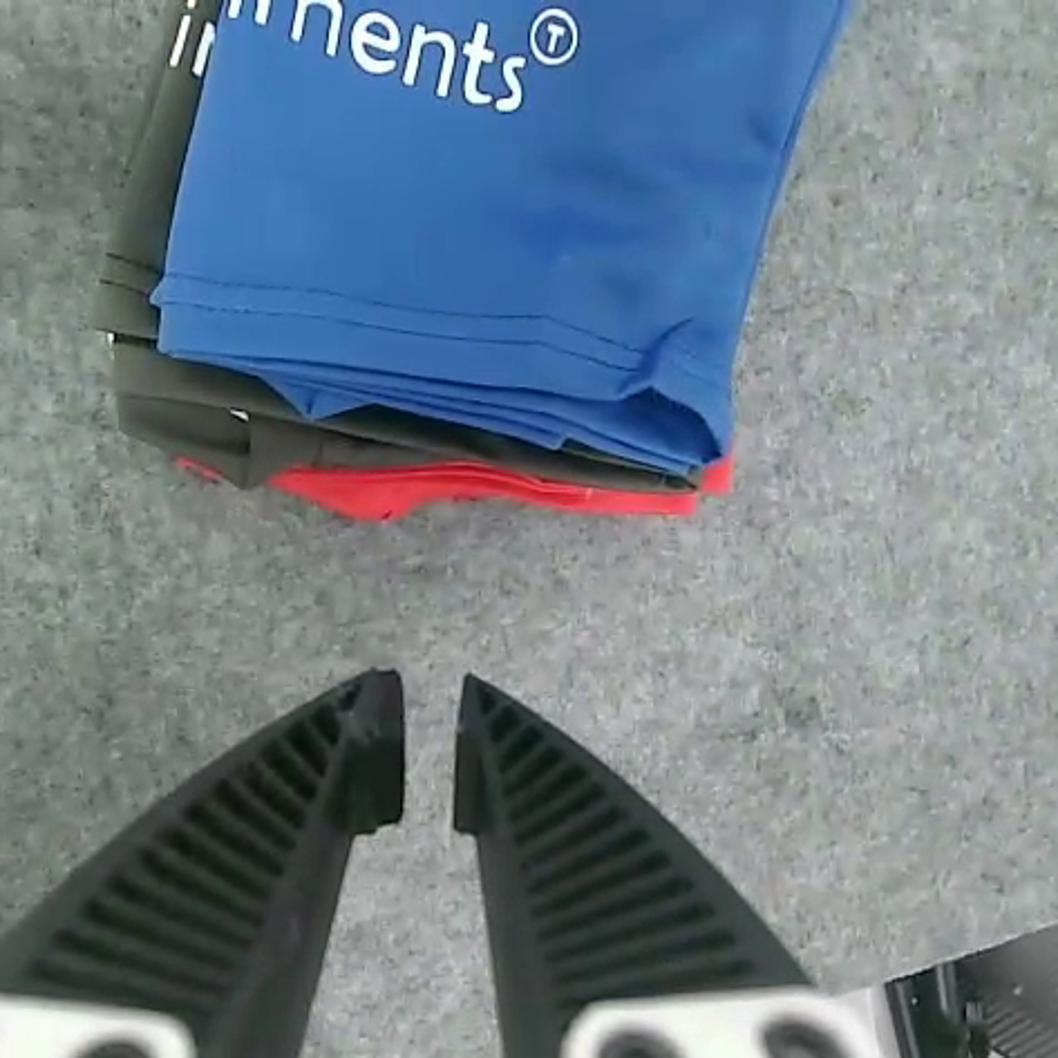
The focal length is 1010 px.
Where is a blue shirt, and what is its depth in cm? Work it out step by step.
Position in the image: (490, 202)
Endpoints: (189, 152), (764, 234)
Span in pixels = sqrt((764 - 189)^2 + (234 - 152)^2) = 581 px
Physical span: about 14.2 cm
Depth = focal length * physical span / span in pixels = 1010 * 14.2 / 581 = 24.7 cm
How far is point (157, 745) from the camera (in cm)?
27.9
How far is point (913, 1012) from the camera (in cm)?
106.7
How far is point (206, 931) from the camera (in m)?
0.088
